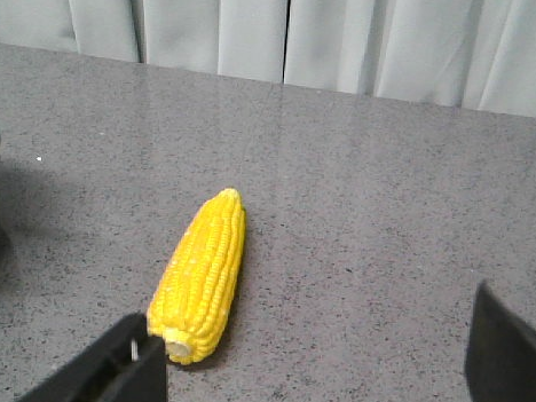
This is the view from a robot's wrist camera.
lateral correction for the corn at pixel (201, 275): Left
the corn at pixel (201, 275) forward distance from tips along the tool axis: 241 millimetres
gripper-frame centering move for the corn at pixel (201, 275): 74 millimetres left; 114 millimetres down
